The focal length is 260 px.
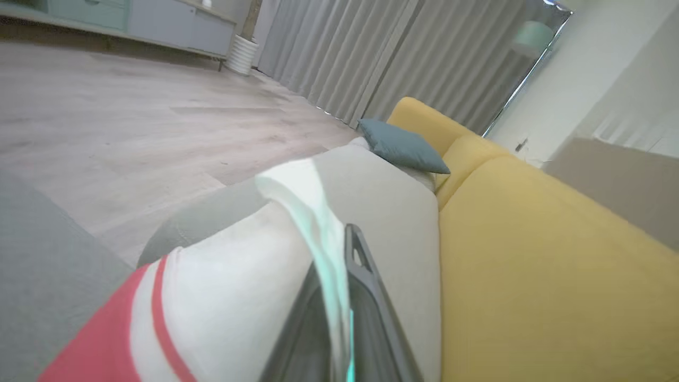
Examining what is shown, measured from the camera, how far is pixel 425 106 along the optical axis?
2.432 metres

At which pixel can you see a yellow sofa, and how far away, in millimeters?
(530, 254), 480 millimeters

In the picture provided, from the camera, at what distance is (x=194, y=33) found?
2.156 metres

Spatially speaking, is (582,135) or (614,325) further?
(582,135)

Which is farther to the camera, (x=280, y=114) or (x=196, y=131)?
(x=280, y=114)

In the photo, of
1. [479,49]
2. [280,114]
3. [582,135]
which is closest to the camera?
[582,135]

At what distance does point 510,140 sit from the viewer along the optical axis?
2.049 meters

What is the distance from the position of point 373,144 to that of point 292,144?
0.776m

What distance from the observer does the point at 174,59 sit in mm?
2293

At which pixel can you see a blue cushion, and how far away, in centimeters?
(402, 146), 142.4 centimeters

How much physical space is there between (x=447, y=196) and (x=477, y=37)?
98.07 inches

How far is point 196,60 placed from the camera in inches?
101.00

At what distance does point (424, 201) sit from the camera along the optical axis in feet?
3.601

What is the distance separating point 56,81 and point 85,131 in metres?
0.499

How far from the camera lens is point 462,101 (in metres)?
3.019

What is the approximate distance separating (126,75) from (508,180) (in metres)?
2.171

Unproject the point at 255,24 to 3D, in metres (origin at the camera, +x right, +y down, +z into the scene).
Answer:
(-0.936, -2.085, 2.851)

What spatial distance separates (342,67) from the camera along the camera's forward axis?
130.26 inches

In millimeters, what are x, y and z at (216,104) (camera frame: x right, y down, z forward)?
(-896, -781, 1888)
